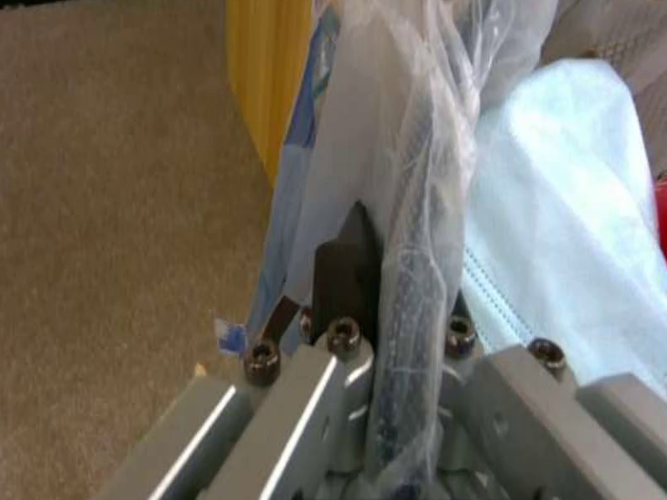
Tell me the distance from the viewpoint to point (661, 73). Use metres.
0.156 m
Hey, which is nearer the camera, point (525, 61) or point (85, 28)?
point (525, 61)
how far away is point (87, 402) from point (76, 497)
Use metres.
0.076 m
